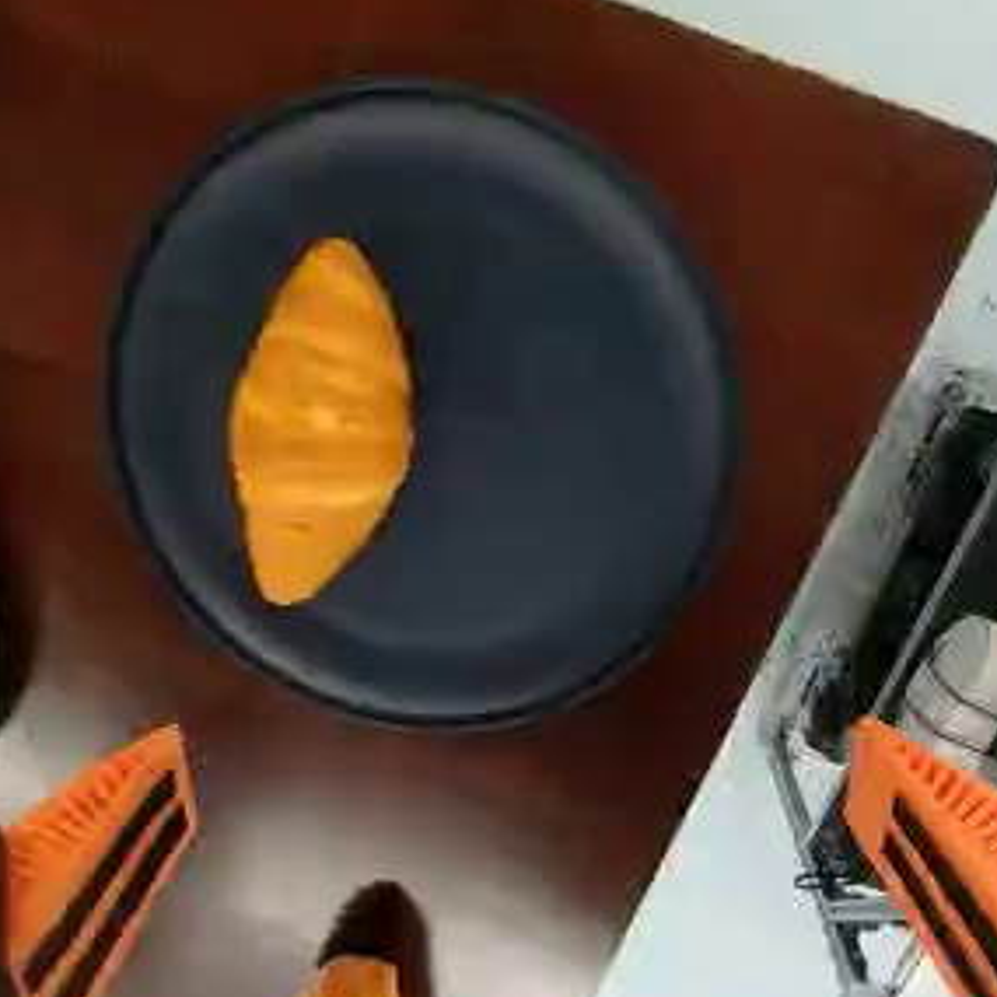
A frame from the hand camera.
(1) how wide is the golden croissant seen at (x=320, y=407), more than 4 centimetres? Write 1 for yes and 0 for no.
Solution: 1
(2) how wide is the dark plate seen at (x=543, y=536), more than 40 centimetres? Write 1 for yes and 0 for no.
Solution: 0
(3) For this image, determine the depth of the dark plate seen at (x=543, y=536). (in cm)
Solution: 34.9 centimetres
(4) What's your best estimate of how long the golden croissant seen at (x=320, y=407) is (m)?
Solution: 0.121 metres
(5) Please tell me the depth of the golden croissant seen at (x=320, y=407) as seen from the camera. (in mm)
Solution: 299 millimetres
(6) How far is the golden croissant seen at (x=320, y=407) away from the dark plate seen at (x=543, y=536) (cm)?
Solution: 10.5 centimetres
